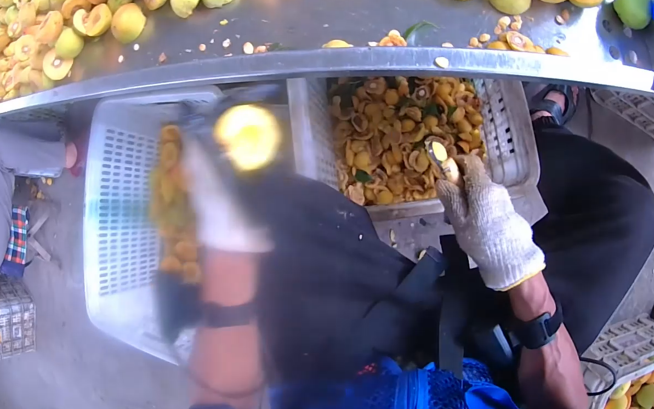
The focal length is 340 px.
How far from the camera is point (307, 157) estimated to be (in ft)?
1.658

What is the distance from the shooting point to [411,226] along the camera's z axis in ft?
2.373

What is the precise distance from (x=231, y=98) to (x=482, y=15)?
1.002 feet

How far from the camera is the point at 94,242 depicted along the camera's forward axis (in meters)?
0.615

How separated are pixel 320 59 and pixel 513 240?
26.3 centimetres

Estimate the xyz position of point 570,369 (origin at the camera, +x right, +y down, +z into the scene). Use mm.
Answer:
(265, 190, 263)

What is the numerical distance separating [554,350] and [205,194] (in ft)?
1.224

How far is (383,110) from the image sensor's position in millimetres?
677

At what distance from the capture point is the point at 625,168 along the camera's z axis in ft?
0.998

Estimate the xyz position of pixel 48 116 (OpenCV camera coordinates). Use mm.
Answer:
(-1050, -295, 918)

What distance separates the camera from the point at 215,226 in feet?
0.850

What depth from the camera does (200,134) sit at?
9.11 inches

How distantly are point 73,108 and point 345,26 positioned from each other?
116.8 centimetres

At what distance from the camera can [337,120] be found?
697 mm

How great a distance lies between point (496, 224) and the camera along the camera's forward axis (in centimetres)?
30.4

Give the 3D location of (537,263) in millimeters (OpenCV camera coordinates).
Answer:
(213, 66, 292)
